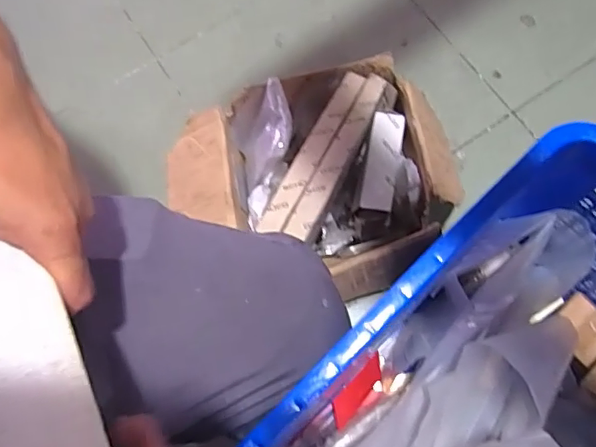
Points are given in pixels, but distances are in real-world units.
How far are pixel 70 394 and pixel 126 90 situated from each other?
2.277 feet

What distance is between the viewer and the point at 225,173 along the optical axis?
2.153 feet

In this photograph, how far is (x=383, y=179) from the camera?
0.664m

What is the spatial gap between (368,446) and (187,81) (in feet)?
2.038

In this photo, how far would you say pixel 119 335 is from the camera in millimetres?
397

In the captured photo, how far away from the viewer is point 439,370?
527 mm

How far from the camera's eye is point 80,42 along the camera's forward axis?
89.2cm

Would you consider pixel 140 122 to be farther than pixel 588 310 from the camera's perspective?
Yes

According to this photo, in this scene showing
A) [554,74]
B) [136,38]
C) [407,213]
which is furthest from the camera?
[136,38]

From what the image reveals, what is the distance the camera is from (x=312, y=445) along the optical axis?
0.602 meters

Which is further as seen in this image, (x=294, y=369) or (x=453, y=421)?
(x=453, y=421)

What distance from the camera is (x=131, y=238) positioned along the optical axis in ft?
1.349

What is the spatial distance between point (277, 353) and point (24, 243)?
215mm

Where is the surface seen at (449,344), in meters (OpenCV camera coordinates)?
(0.157, 0.125, 0.535)

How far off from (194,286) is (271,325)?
7.0 cm

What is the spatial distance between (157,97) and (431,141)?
46.4 cm

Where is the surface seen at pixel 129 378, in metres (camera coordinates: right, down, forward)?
(-0.124, 0.115, 0.400)

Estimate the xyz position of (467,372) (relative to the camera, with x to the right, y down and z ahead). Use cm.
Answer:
(17.4, 15.2, 52.7)

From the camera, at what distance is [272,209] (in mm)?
590

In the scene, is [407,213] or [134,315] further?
[407,213]

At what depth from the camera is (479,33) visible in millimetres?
832

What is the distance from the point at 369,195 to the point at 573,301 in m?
0.284

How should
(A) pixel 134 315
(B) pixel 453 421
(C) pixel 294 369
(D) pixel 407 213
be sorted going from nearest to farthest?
(A) pixel 134 315 → (C) pixel 294 369 → (B) pixel 453 421 → (D) pixel 407 213
